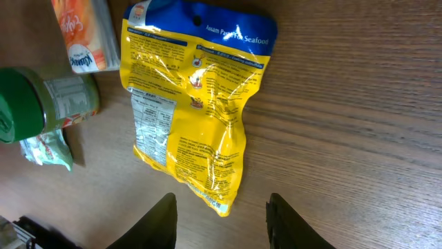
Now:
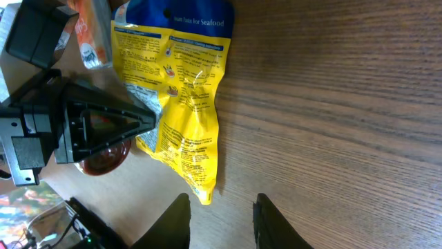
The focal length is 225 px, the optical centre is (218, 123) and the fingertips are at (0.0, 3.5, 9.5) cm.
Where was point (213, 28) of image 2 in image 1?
[256, 46]
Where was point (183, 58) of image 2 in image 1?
[218, 72]
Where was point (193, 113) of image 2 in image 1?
[227, 129]
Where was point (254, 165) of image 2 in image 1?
[282, 177]
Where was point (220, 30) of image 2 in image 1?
[263, 48]
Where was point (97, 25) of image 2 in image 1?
[96, 25]
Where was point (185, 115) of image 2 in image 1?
[217, 129]
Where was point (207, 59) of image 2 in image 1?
[247, 76]
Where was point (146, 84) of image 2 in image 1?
[161, 92]
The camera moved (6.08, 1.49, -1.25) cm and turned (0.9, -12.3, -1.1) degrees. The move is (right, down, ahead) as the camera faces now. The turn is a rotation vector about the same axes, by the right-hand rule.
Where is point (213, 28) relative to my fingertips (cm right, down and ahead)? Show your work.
Same point in image 1: (256, 46)
Lens distortion: small
Without the rotation = (256, 46) rotated by (-0.9, 12.3, 1.1) degrees = (310, 46)
Shift in x = 310 - 213 = 97 px
Pixels from centre = 310 - 218 = 92 px
Depth = (focal length · move right - pixels from centre · move ahead) / shift = (225 · 6.08 - 92 · (-1.25)) / 97 = (1368 - (-115)) / 97 = 1483 / 97 = 15.3 cm
Right of the camera = (x - centre x) · depth / focal length = (213 - 218) · 15.3 / 225 = -0.3 cm
Down from the camera = (y - centre y) · depth / focal length = (28 - 123) · 15.3 / 225 = -6.5 cm
From the fingertips = (right, down, depth) - fingertips = (-0.3, -6.5, 15.3) - (0.0, 3.5, 9.5) = (-0.3, -10.0, 5.8) cm
Is that point where the fingertips would close? no
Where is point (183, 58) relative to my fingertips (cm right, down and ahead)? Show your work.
Same point in image 1: (218, 72)
Lens distortion: small
Without the rotation = (218, 72) rotated by (-0.9, 12.3, 1.1) degrees = (268, 75)
Shift in x = 268 - 183 = 85 px
Pixels from centre = 268 - 218 = 50 px
Depth = (focal length · move right - pixels from centre · move ahead) / shift = (225 · 6.08 - 50 · (-1.25)) / 85 = (1368 - (-62.5)) / 85 = 1430.5 / 85 = 16.8 cm
Right of the camera = (x - centre x) · depth / focal length = (183 - 218) · 16.8 / 225 = -2.6 cm
Down from the camera = (y - centre y) · depth / focal length = (58 - 123) · 16.8 / 225 = -4.9 cm
From the fingertips = (right, down, depth) - fingertips = (-2.6, -4.9, 16.8) - (0.0, 3.5, 9.5) = (-2.6, -8.4, 7.3) cm
Is that point where the fingertips would close? no
